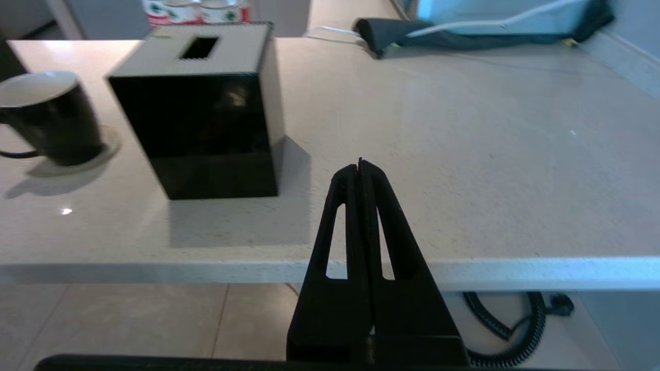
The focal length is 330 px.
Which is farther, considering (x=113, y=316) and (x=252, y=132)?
(x=113, y=316)

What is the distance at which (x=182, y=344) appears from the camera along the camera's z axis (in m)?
1.174

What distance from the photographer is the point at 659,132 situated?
45.1 cm

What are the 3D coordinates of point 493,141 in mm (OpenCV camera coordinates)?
(219, -61, 444)

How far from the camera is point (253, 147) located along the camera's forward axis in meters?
0.327

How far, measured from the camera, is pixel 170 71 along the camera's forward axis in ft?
0.911

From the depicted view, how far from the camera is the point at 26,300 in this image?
1.303 meters

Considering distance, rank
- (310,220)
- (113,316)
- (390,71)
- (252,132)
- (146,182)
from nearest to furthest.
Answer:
(252,132) → (310,220) → (146,182) → (390,71) → (113,316)

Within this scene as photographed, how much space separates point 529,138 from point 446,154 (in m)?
0.126

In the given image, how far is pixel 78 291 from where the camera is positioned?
1.309 m

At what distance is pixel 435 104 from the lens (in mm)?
512

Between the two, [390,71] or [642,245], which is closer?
[642,245]

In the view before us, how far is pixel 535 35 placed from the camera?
671 mm

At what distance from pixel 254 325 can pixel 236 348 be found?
0.093 m

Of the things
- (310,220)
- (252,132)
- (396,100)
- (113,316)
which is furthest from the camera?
(113,316)

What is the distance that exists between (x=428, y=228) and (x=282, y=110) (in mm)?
226

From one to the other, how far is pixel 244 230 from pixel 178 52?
182mm

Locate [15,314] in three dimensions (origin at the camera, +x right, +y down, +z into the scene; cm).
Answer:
(-121.0, 48.7, 126.8)

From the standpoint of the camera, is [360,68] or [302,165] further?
[360,68]

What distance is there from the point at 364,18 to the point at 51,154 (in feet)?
1.801

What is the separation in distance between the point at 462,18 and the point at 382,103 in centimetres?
29.3

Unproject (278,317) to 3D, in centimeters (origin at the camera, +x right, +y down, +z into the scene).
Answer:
(-19.4, 48.4, 123.0)

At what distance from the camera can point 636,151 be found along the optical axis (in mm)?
423
